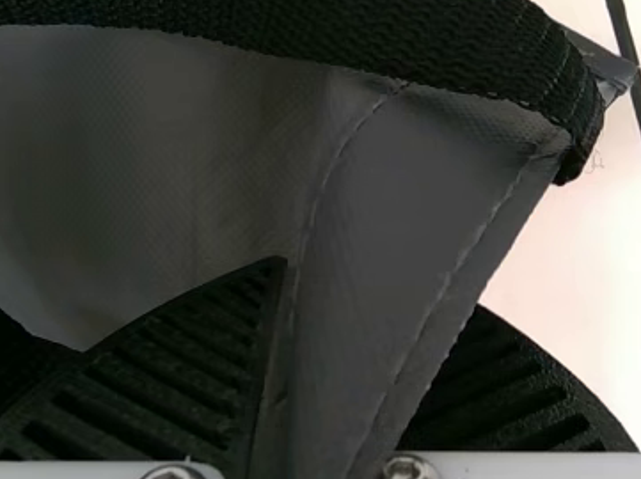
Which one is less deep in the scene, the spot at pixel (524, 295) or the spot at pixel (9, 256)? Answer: spot at pixel (9, 256)
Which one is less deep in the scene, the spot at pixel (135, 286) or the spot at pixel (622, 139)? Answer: spot at pixel (135, 286)
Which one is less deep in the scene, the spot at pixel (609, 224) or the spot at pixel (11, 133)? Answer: spot at pixel (11, 133)
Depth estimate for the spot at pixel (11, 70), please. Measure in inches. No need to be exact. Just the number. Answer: 12
